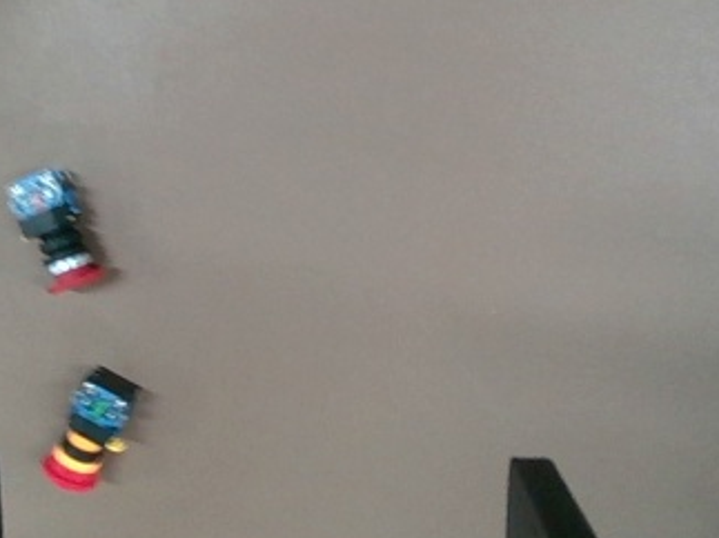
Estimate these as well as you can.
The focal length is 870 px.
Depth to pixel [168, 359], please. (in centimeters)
58.5 centimeters
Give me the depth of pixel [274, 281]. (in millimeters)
572 millimeters
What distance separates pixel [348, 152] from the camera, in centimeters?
55.3 centimeters
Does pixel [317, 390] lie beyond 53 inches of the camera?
no
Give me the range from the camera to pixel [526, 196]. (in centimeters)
55.5 centimeters
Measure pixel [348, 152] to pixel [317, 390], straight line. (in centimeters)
16.0 centimeters
